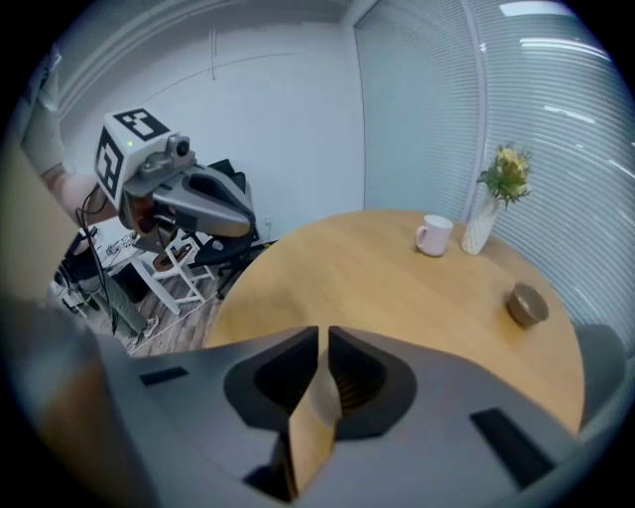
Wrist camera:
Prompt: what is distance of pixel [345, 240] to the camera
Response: Estimated at 47.4 centimeters.

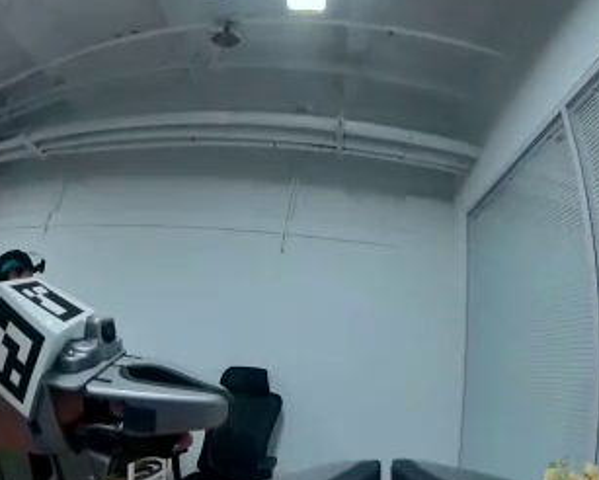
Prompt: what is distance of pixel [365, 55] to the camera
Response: Estimated at 223.7 centimeters.

